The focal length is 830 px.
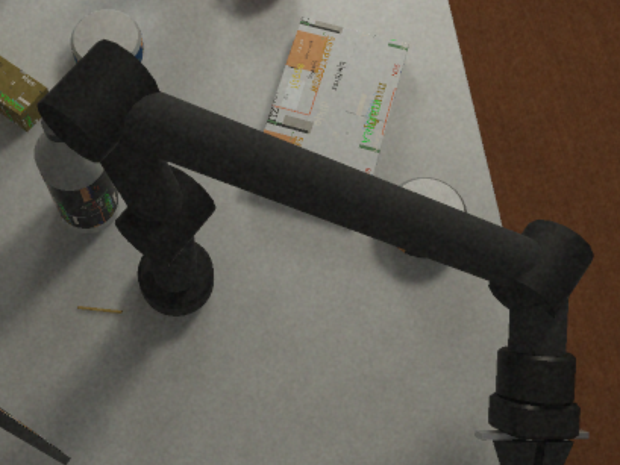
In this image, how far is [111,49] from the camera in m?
0.58

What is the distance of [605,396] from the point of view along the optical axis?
72.93 inches

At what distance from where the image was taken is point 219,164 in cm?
61.4

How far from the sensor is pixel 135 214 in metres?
0.68

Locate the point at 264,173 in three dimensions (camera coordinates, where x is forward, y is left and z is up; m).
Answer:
(0.625, 0.035, 0.045)

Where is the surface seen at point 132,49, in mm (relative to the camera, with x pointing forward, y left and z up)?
(954, 208, 216)

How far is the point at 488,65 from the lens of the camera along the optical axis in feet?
7.01

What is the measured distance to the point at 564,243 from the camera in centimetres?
73.4

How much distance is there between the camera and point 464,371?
0.89 m

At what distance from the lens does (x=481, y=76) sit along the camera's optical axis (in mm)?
2124

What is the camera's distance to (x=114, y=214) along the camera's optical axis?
901 millimetres
